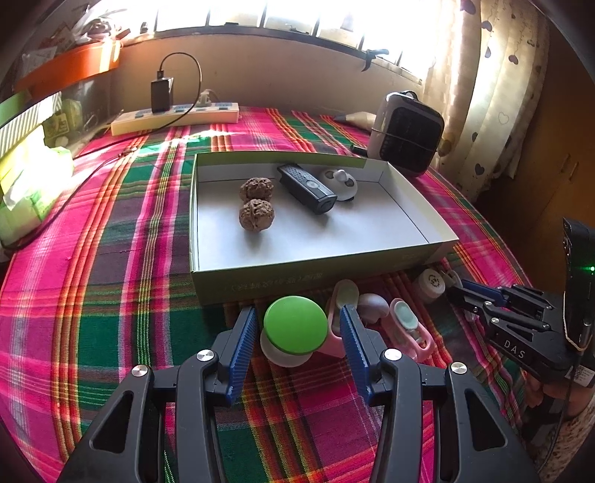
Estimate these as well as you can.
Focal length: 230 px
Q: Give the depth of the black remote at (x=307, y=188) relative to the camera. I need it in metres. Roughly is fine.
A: 0.21 metres
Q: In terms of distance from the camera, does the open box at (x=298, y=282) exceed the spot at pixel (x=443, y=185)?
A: no
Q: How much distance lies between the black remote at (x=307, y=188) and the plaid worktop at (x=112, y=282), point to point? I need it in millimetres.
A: 187 millimetres
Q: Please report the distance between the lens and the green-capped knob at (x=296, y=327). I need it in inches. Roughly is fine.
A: 4 inches
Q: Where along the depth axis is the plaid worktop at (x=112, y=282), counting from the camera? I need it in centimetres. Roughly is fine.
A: 13 centimetres
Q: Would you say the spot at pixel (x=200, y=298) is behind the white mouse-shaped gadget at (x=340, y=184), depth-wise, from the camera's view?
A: no
